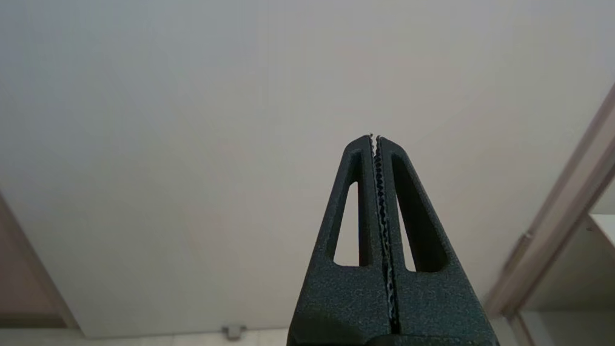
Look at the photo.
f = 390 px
**Question:** Tell me the distance from the viewpoint to the spot at pixel column 363, row 87.
(a) 1910 mm
(b) 1019 mm
(c) 544 mm
(d) 290 mm
**Answer:** (c) 544 mm

**Question:** What is the distance between the camera and the spot at pixel column 396, row 48?
(a) 252 mm
(b) 509 mm
**Answer:** (b) 509 mm

**Question:** Checking: how far is the spot at pixel column 357, row 43 from the spot at pixel column 392, row 118?
(a) 194 mm
(b) 131 mm
**Answer:** (b) 131 mm

**Question:** how far away is the spot at pixel column 285, row 64 from the camera in this shot
(a) 515 mm
(b) 315 mm
(c) 193 mm
**Answer:** (a) 515 mm

**Question:** Can you tell how far the spot at pixel column 392, row 118 is from the camera?
(a) 359 mm
(b) 579 mm
**Answer:** (b) 579 mm

